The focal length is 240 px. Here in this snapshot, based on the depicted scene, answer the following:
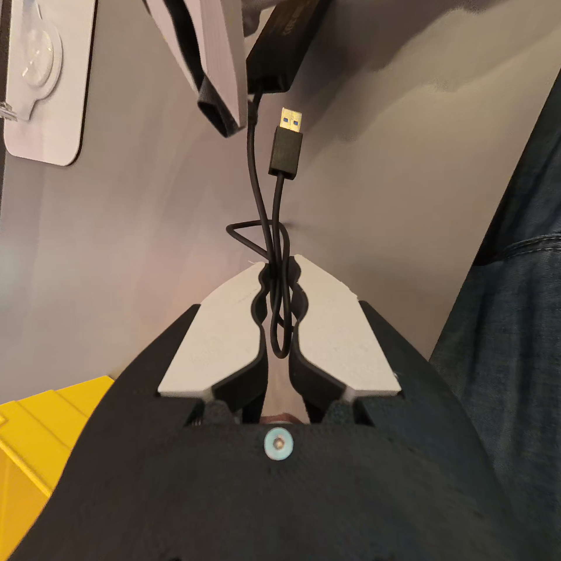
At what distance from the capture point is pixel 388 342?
0.251ft

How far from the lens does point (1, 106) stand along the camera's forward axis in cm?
28.4

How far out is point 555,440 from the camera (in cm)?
13.6

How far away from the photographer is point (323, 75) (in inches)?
6.85

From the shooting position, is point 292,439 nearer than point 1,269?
Yes

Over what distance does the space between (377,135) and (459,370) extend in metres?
0.181

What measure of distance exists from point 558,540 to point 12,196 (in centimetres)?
63.6

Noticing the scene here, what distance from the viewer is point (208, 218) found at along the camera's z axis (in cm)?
21.9

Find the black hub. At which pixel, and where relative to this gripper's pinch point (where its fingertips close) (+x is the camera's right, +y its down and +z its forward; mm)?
(282, 45), offset (1, -123, -9)

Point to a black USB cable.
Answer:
(274, 218)

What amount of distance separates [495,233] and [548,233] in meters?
0.036

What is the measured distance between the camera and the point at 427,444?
52 mm

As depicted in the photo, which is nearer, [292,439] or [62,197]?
[292,439]

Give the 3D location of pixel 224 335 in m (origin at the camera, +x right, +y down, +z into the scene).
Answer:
(-0.019, 0.019, 0.079)

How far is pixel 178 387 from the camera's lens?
6.3cm

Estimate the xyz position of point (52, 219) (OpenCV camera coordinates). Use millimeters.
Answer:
(-297, -79, 306)

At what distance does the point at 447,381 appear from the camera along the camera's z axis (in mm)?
178

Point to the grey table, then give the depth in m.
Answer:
(121, 212), 0.260 m

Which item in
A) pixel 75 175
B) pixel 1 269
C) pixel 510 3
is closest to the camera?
pixel 510 3

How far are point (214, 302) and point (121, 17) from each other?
0.346 meters
